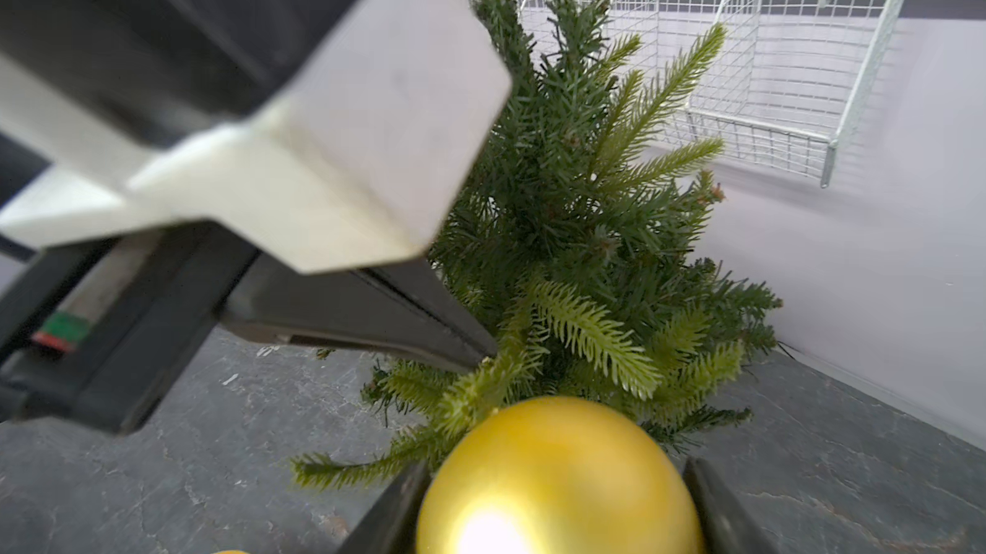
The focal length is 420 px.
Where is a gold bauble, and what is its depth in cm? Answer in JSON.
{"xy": [561, 541], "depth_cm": 6.7}
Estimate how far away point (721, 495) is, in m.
0.081
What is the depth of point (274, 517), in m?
0.410
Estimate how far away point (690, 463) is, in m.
0.093
